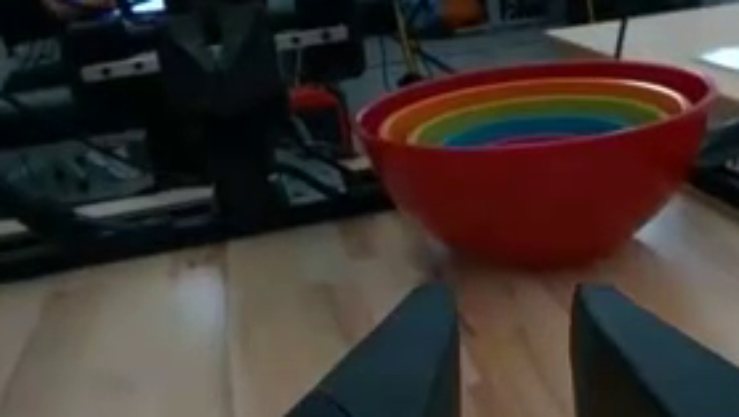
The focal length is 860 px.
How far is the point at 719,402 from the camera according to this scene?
72 mm

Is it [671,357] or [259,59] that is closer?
[671,357]

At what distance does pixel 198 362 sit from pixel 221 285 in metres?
0.12

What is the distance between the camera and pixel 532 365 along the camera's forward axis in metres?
0.48

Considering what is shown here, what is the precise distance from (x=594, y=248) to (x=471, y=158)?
113 mm

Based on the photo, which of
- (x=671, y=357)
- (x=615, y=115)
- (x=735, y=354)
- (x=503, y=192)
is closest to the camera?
(x=671, y=357)

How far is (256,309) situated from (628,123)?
0.31 metres

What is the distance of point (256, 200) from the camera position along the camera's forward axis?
748mm

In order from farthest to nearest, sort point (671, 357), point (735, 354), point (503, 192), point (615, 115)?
1. point (615, 115)
2. point (503, 192)
3. point (735, 354)
4. point (671, 357)

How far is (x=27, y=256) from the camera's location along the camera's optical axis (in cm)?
73.7

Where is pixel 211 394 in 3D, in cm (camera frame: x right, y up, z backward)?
(-9.0, -10.6, -50.6)

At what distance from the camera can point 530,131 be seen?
2.285 feet

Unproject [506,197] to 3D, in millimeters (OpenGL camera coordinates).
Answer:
(86, 7, -535)

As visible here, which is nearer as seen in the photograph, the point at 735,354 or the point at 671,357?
the point at 671,357

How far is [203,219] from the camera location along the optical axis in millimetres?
754

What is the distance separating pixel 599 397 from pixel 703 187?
0.65m

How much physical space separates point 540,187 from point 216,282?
0.872ft

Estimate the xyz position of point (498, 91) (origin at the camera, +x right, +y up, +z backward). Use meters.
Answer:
(0.109, 0.098, -0.718)

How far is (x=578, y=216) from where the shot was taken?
0.54 m

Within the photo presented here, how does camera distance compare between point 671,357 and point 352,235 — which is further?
point 352,235

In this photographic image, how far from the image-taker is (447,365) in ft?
0.29

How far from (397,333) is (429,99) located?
0.63 meters

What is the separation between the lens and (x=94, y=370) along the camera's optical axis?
21.78 inches
